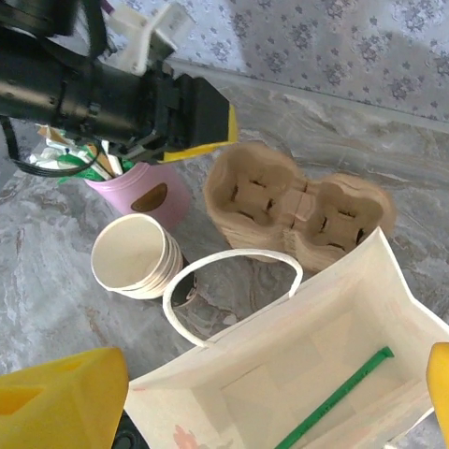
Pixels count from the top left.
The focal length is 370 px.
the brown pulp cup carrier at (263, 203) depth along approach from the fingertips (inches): 13.8
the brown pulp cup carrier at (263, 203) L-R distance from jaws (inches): left: 0.5
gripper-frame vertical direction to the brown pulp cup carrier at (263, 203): down
